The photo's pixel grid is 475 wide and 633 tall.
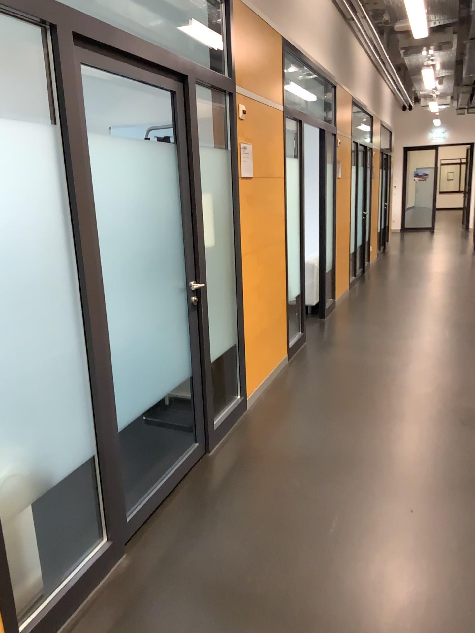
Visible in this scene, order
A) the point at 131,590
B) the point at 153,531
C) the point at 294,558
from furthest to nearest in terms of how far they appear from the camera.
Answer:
1. the point at 153,531
2. the point at 294,558
3. the point at 131,590

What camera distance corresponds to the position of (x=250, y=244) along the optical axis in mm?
3654

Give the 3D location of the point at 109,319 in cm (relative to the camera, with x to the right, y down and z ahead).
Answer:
(-52, 4, 216)

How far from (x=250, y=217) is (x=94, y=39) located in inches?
70.4

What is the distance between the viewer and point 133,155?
228cm

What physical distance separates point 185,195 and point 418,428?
79.1 inches

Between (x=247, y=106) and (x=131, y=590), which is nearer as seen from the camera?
(x=131, y=590)

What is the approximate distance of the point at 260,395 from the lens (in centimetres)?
397

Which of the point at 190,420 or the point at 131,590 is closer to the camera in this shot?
the point at 131,590

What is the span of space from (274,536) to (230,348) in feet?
4.57

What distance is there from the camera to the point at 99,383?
2.05m

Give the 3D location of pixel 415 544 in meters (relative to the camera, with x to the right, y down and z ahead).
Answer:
(0.77, 1.00, 2.25)

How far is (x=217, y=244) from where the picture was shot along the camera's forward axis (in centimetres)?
323

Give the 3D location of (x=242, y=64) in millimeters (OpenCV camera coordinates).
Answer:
(38, -1562, 3361)

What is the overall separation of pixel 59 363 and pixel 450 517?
1.86 meters

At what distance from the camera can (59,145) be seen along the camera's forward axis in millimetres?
1867

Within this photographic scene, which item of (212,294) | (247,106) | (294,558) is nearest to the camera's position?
(294,558)

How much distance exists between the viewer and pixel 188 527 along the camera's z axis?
95.4 inches

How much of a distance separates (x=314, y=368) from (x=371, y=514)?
206 cm

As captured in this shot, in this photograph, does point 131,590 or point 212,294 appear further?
point 212,294

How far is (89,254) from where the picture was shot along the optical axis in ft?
6.42

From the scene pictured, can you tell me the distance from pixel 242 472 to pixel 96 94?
2937 millimetres

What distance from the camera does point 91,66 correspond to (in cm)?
200
